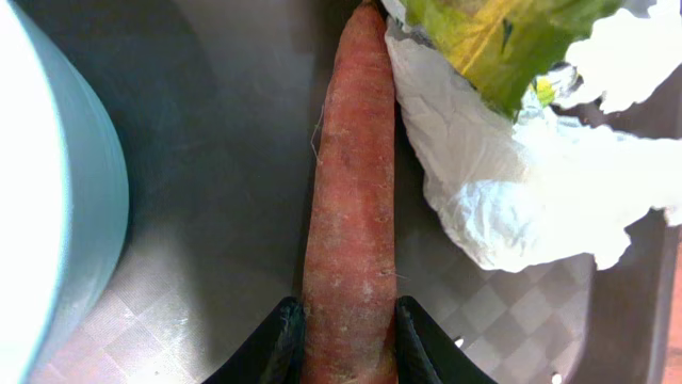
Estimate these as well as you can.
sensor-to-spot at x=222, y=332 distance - 10.0 cm
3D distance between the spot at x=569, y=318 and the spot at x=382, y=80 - 10.1 cm
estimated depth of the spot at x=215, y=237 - 10.0 cm
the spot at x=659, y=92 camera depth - 10.9 cm
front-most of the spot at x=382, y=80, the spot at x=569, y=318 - The spot at x=382, y=80
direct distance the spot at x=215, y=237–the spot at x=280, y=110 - 4.1 cm
